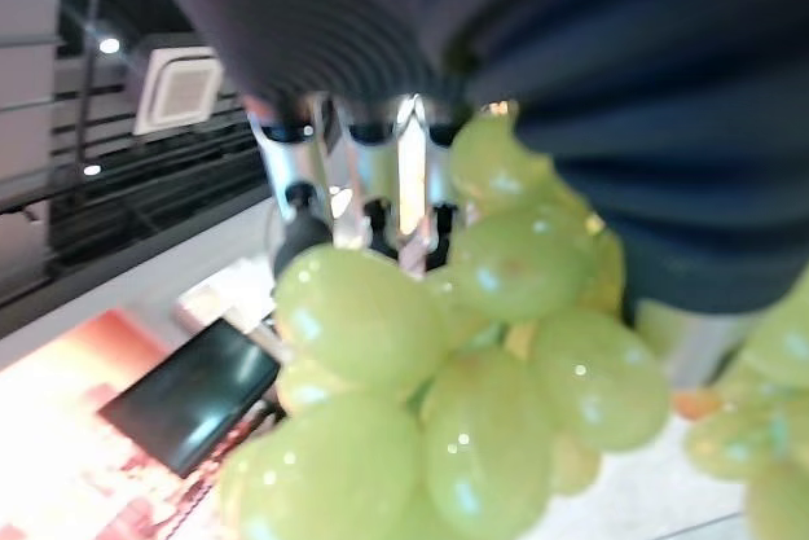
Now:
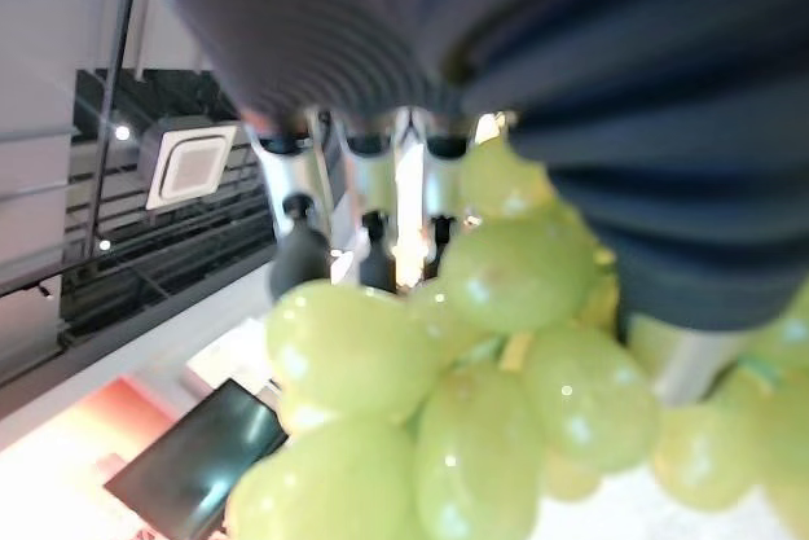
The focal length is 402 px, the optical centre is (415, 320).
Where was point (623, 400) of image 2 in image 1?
moved
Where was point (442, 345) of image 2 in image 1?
moved
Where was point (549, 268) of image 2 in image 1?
moved
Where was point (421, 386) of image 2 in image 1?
moved
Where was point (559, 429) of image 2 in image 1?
moved
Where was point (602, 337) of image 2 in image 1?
moved
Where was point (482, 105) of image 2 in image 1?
on the gripper
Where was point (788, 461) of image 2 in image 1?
out of view
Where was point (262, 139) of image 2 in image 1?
on the gripper
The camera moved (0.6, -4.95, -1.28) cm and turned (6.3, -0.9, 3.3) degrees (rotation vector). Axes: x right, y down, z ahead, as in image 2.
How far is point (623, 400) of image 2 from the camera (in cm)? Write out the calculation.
Same point in image 1: it moved, so can't triangulate
Depth by eye ≈ 7.3 cm
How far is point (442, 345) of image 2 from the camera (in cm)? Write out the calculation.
Same point in image 1: it moved, so can't triangulate
Depth by eye ≈ 9.0 cm
